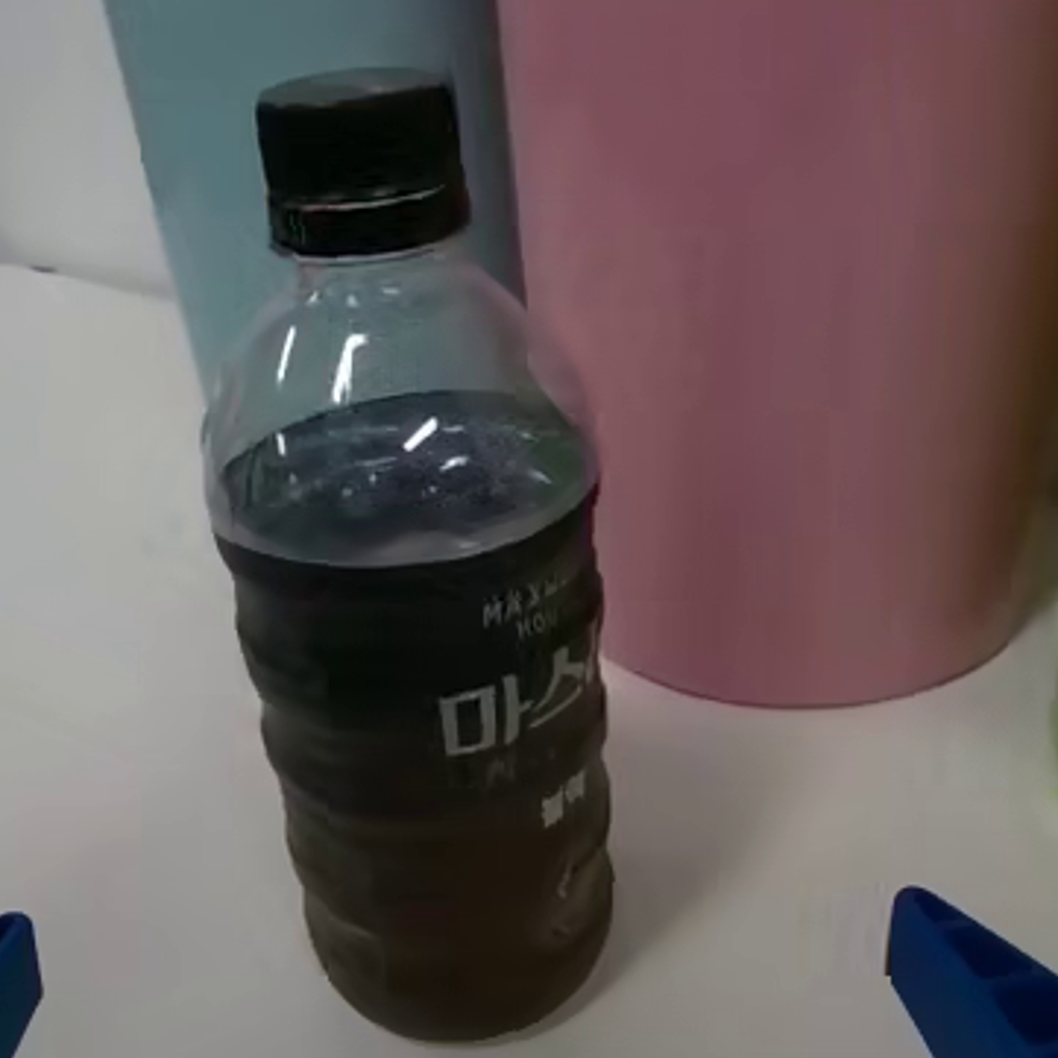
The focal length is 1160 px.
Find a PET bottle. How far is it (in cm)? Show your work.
Position in the image: (426, 605)
Endpoints: (234, 596), (593, 512)
Apparent size = sqrt((593 - 234)**2 + (596 - 512)**2) = 369 px
Real size ~ 6.2 cm
Distance from the camera = focal length * real size / apparent size = 1160 * 6.2 / 369 = 19.5 cm
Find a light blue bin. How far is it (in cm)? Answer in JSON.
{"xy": [262, 42], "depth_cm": 32.5}
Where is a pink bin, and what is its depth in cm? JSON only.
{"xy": [839, 221], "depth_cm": 24.5}
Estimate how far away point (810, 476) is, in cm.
28.1
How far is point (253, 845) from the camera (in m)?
0.30
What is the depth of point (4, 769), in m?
0.34
